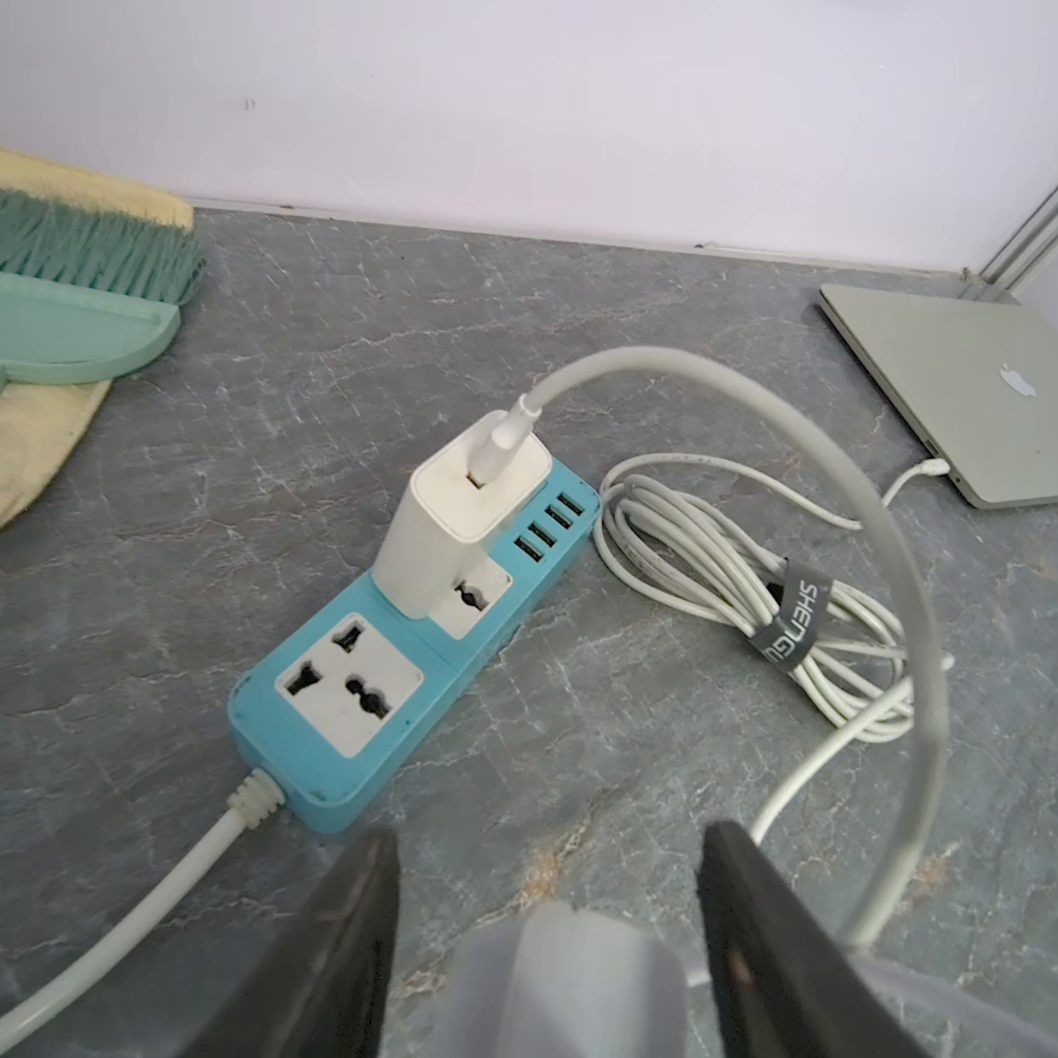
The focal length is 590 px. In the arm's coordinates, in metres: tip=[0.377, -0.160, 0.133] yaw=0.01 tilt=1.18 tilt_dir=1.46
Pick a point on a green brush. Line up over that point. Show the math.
Green brush: at (6, 310)
Going straight down, the gripper lands at: (431, 949)
Error right in the image ~ -0.203 m
Error up in the image ~ 0.200 m
Image right, in the arm's axes = (cos(yaw), sin(yaw)) = (cos(0.01), sin(0.01)) = (1.000, 0.010)
Image up, in the arm's axes = (-sin(yaw), cos(yaw)) = (-0.010, 1.000)
Move = error right * image right + error up * image up = -0.203 * (1.000, 0.010) + 0.200 * (-0.010, 1.000) = (-0.205, 0.198) m
New position = tip + move = (0.377, -0.160) + (-0.205, 0.198) = (0.172, 0.038) m
Distance to move = sqrt((-0.205)**2 + 0.198**2) = 0.285 m
Already lined up (within 0.02 m)? 0.285 >= 0.02, so no
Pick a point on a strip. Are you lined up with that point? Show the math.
Strip: at (318, 786)
Going straight down, the gripper lands at: (431, 949)
Error right in the image ~ -0.041 m
Error up in the image ~ 0.032 m
Image right, in the arm's axes = (cos(yaw), sin(yaw)) = (cos(0.01), sin(0.01)) = (1.000, 0.010)
Image up, in the arm's axes = (-sin(yaw), cos(yaw)) = (-0.010, 1.000)
Move = error right * image right + error up * image up = -0.041 * (1.000, 0.010) + 0.032 * (-0.010, 1.000) = (-0.041, 0.032) m
New position = tip + move = (0.377, -0.160) + (-0.041, 0.032) = (0.336, -0.128) m
Distance to move = sqrt((-0.041)**2 + 0.032**2) = 0.052 m
Lined up (within 0.02 m)? 0.052 >= 0.02, so no
